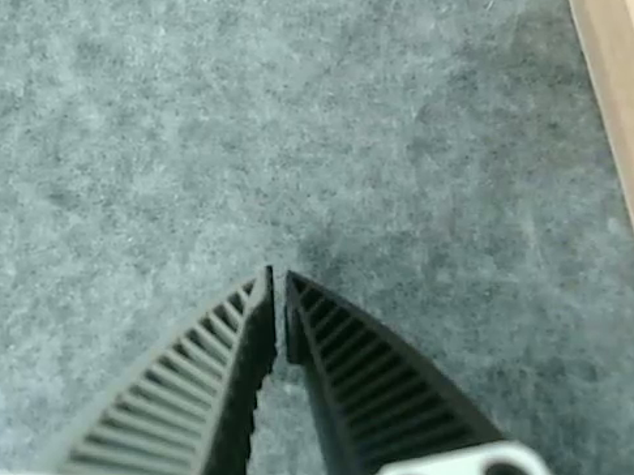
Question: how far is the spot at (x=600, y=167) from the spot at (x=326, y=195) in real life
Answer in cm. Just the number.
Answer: 7.3

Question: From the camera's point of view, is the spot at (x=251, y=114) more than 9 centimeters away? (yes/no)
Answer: Yes

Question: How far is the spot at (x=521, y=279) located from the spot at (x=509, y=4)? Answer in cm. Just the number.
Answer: 7.7

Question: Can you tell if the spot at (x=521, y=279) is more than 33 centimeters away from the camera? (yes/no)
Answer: No

